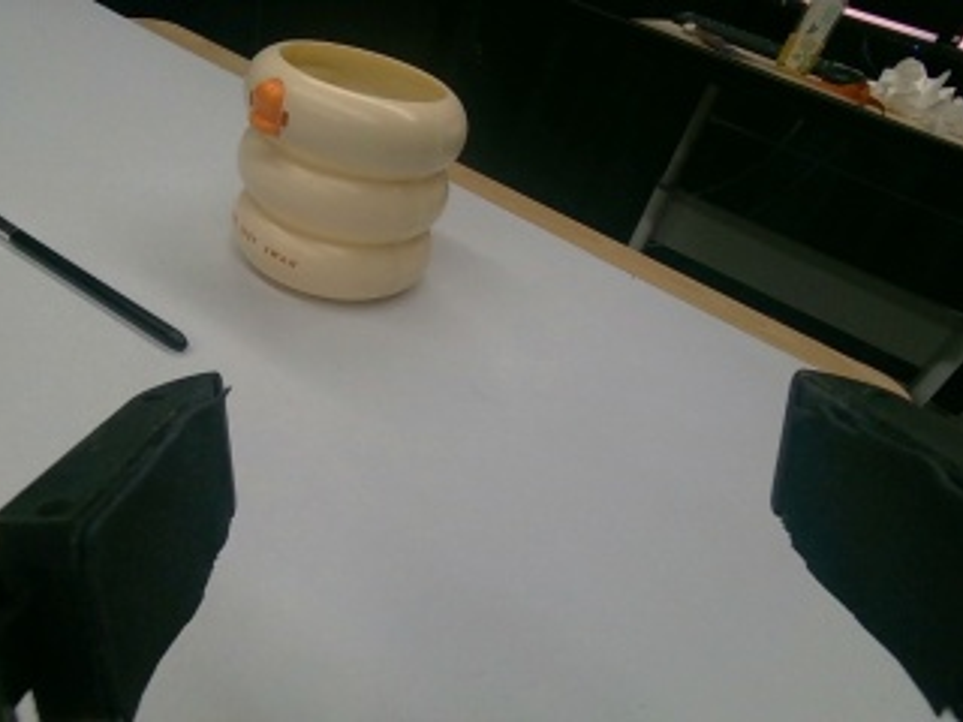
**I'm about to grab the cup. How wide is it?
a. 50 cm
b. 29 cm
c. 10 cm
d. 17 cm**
c. 10 cm

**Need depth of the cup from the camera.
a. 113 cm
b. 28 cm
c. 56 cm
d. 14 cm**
b. 28 cm

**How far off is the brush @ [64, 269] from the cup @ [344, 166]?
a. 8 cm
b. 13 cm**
b. 13 cm

